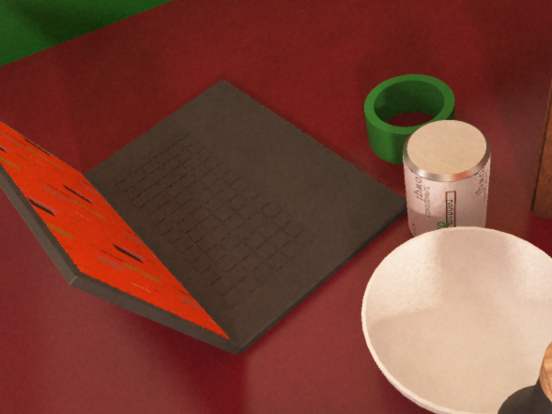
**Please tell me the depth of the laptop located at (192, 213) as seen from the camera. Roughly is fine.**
roughly 66 cm

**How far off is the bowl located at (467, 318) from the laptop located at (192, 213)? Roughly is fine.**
roughly 31 cm

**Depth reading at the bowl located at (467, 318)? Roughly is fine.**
roughly 52 cm

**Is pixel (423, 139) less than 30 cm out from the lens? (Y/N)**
N

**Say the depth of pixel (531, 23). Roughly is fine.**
roughly 76 cm

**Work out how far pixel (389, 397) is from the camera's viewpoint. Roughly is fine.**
roughly 49 cm

